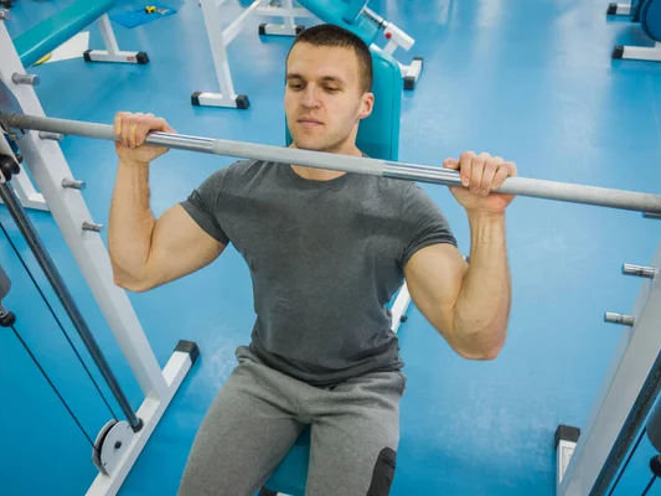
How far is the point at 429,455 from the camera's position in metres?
2.01

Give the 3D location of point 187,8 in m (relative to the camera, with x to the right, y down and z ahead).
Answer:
(-1.27, -2.14, 5.16)

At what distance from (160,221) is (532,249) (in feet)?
5.86

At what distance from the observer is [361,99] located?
1.49 meters

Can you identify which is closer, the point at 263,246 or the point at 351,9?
the point at 263,246

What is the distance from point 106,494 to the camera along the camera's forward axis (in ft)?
6.34

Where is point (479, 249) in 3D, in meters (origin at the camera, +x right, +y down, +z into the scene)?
(0.30, 0.00, 1.18)

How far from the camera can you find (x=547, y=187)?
103 cm

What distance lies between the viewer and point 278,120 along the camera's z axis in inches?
145

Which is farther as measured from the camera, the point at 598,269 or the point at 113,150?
the point at 113,150

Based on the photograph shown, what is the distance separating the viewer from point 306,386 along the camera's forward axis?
1.49m

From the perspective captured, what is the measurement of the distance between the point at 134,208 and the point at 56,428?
122 centimetres

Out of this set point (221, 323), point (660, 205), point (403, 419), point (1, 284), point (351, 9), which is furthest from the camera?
point (351, 9)

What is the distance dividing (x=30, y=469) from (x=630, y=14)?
15.8ft

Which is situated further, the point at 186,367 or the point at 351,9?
the point at 351,9

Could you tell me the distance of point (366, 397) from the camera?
4.70 feet

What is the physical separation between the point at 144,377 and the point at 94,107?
8.35ft

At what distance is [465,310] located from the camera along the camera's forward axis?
4.01 ft

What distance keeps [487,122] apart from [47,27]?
8.95 feet

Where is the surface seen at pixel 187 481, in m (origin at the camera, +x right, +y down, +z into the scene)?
(-0.33, 0.55, 1.36)

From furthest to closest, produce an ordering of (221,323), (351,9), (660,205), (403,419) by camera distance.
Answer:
(351,9) > (221,323) > (403,419) > (660,205)

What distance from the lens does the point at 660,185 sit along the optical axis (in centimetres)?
295

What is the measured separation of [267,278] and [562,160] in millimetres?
2273
